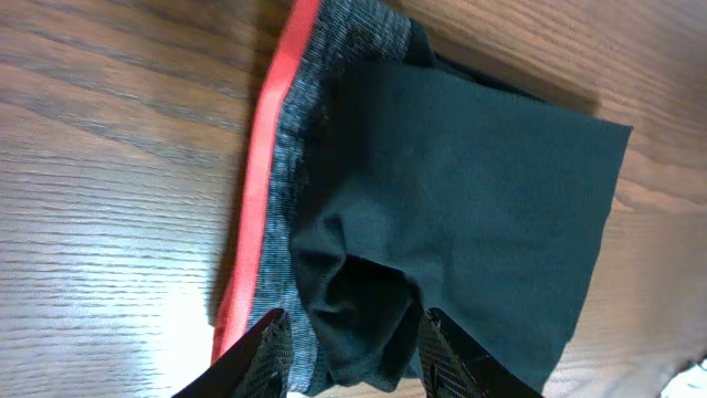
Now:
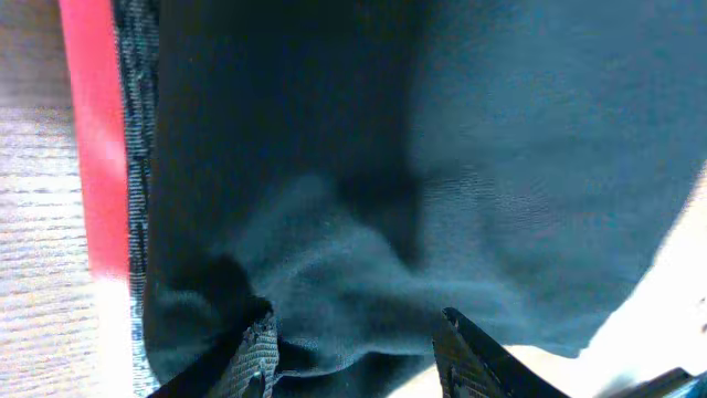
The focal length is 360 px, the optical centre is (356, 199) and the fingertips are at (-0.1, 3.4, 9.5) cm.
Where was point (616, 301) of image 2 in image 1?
[552, 362]
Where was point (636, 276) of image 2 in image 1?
[561, 343]
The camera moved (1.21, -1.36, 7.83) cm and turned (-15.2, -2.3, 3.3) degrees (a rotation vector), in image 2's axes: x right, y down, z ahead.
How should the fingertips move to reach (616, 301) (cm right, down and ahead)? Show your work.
Match in image 1: (552, 362)
Lens distortion: small
Without the rotation = (552, 362) rotated by (15.2, 2.3, -3.3) degrees = (562, 248)
Shift in x = 562 - 616 = -54 px
Pixels from centre = 562 - 356 = 206 px
Depth = (focal length × move right - pixels from centre × move ahead) / shift = (360 × 1.21 - 206 × 7.83) / (-54) = (435.6 - 1612.98) / (-54) = -1177.38 / (-54) = 21.8 cm
Right of the camera ≈ 16.0 cm
Down from the camera ≈ 6.2 cm
Offset = (right, down, depth) - fingertips = (16.0, 6.2, 21.8) - (-0.1, 3.4, 9.5) = (16.1, 2.8, 12.3) cm
Is that point where the fingertips would close? no
